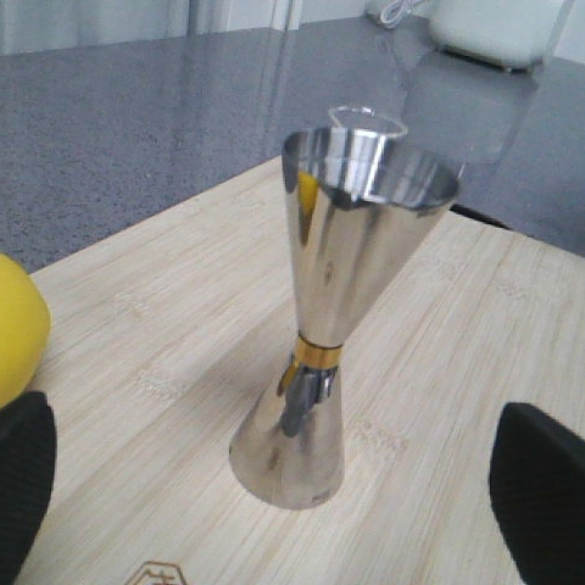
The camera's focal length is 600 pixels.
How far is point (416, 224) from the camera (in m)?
0.147
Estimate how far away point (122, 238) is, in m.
0.319
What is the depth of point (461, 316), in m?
0.318
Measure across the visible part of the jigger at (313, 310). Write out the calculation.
Actual size ≈ 12.5 cm
Opposite edges: (244, 486), (383, 134)
Size in the image = √((383 - 244)² + (486 - 134)²) = 378 px
